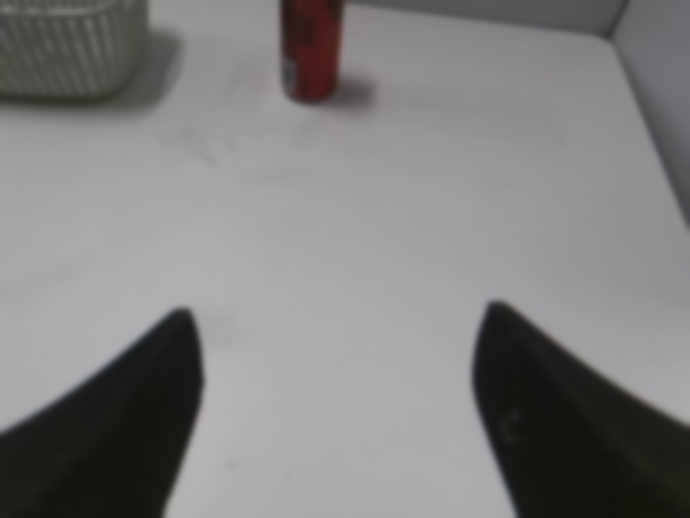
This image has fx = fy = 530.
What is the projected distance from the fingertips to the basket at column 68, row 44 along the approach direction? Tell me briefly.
Looks like 34.5 centimetres.

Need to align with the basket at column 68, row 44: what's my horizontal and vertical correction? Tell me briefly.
Move the gripper 20.5 centimetres to the left and 3.9 centimetres up.

